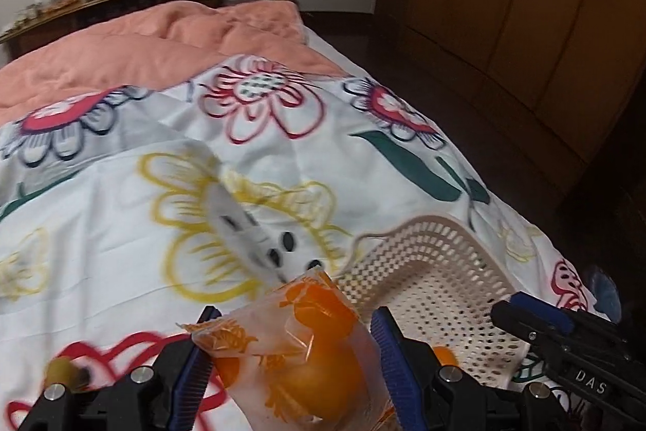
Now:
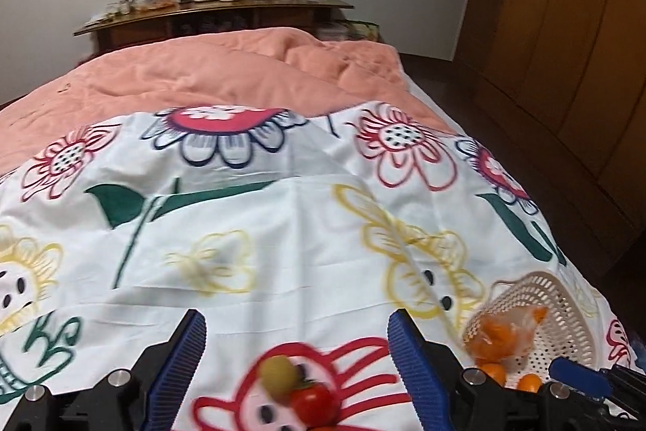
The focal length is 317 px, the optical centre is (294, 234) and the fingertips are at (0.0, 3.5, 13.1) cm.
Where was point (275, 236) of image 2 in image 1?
[69, 227]
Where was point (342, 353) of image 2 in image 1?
[118, 351]
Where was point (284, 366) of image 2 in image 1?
[62, 370]
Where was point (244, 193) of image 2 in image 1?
[58, 185]
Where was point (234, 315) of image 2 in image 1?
[32, 316]
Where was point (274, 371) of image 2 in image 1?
[53, 375]
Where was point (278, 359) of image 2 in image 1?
[60, 361]
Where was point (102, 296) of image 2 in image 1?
out of view
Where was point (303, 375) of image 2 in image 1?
[88, 378]
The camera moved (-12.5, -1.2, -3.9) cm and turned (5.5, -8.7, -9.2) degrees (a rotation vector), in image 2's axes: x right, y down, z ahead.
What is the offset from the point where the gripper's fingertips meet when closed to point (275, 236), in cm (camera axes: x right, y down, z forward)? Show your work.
Match in image 1: (69, 227)
Lens distortion: too large to triangulate
Estimated depth ≈ 26.3 cm
Right of the camera = (x − centre x) × depth / focal length = (275 − 294) × 26.3 / 317 = -1.6 cm
Down from the camera = (y − centre y) × depth / focal length = (236 − 234) × 26.3 / 317 = 0.2 cm
Offset = (right, down, depth) − fingertips = (-1.6, 0.2, 26.3) − (0.0, 3.5, 13.1) = (-1.6, -3.3, 13.2) cm
Is that point where the fingertips would close? no
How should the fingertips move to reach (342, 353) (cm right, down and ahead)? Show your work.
Match in image 1: (118, 351)
Lens distortion: too large to triangulate
Estimated depth ≈ 20.7 cm
Right of the camera ≈ 3.3 cm
Down from the camera ≈ 8.2 cm
Offset = (right, down, depth) − fingertips = (3.3, 8.2, 20.7) − (0.0, 3.5, 13.1) = (3.3, 4.7, 7.6) cm
Is that point where the fingertips would close? no
